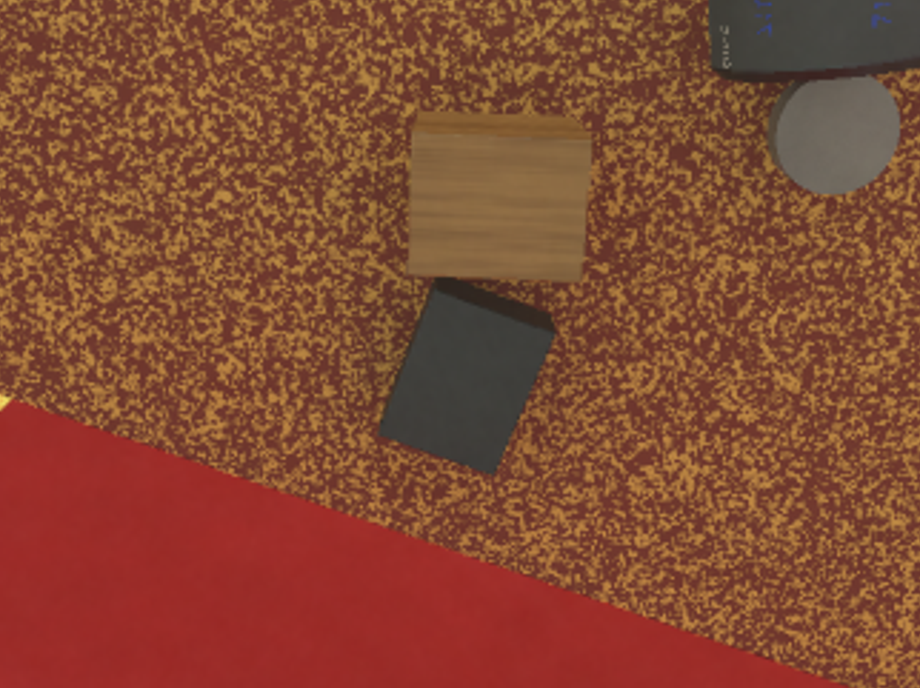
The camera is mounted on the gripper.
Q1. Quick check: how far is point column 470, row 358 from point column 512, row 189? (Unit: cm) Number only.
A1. 9.0

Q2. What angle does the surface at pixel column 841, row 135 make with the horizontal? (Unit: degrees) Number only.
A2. 0

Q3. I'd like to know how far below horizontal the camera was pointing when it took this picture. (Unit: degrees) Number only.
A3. 72

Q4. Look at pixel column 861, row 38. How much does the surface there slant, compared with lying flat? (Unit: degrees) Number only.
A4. 3

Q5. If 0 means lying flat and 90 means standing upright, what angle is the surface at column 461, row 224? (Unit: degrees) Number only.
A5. 0

